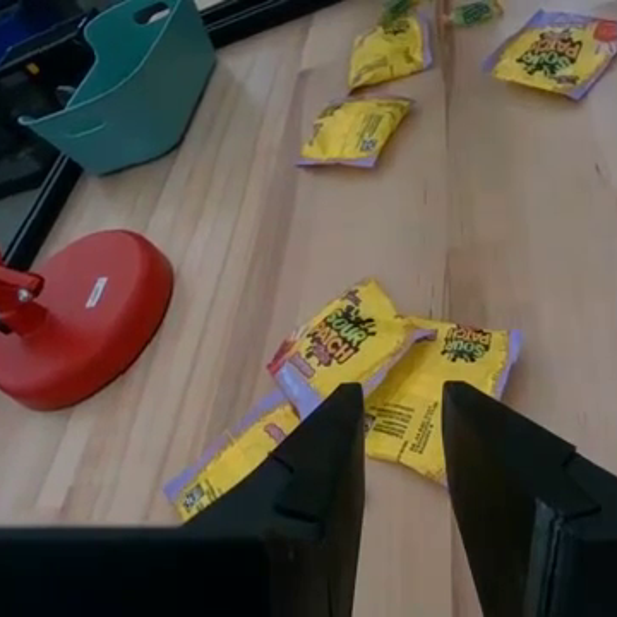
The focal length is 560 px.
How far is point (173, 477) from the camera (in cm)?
30.5
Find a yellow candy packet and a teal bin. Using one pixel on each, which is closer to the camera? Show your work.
Yellow candy packet: pixel (472, 353), depth ~ 26.3 cm
Teal bin: pixel (119, 127), depth ~ 49.5 cm
Depths: 26.3 < 49.5
Closer: yellow candy packet
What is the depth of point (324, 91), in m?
0.48
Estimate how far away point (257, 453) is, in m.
0.28
